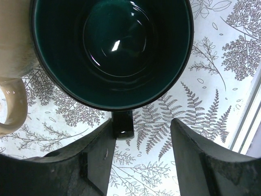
Prompt: In the approach direction, what's the distance between the fingertips and the dark green cup located at (110, 49)?
Response: 6.3 centimeters

Prompt: need to line the fingers up with the dark green cup located at (110, 49), which way, left or right?
Response: left

